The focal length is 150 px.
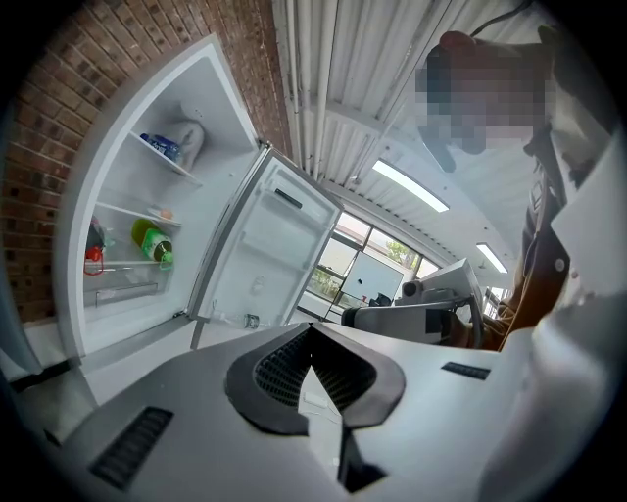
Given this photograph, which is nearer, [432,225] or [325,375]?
[325,375]

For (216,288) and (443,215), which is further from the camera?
(443,215)

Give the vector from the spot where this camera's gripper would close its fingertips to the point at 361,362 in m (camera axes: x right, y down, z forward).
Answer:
(0.015, 0.001, -0.051)

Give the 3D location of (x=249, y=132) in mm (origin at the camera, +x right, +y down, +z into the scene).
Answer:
(-236, -437, 442)

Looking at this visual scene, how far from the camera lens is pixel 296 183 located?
0.62 metres

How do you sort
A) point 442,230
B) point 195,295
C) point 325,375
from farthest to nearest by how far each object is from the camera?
point 442,230 > point 195,295 > point 325,375

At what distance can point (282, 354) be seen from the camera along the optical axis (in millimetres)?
72

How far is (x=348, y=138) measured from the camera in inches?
71.95

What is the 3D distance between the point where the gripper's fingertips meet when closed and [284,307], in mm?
683

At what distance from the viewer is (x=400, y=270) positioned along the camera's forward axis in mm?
3350

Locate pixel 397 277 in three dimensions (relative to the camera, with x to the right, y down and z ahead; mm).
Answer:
(1845, 614, 2952)

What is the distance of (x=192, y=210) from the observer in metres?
0.52

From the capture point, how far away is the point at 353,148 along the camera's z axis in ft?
6.49

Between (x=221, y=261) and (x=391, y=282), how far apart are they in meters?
3.23

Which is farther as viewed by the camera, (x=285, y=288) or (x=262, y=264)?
(x=285, y=288)

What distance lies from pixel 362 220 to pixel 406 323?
11.594 feet

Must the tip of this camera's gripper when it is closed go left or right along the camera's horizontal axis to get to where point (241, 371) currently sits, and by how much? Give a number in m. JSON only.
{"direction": "left", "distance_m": 0.038}

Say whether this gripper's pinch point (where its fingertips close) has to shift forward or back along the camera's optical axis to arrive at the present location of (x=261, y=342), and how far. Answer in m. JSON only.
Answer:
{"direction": "back", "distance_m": 0.036}

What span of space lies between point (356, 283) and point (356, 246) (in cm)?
85.6

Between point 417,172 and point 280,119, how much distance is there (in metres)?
1.97

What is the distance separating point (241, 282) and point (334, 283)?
2680 mm

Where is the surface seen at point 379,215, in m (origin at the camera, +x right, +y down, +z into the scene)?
(1.514, -0.788, 3.142)

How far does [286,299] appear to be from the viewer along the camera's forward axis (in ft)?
2.39

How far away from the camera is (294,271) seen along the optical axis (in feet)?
2.38

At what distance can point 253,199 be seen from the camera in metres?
0.54

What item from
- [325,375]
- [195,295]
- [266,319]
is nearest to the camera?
[325,375]

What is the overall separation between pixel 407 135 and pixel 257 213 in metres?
1.94
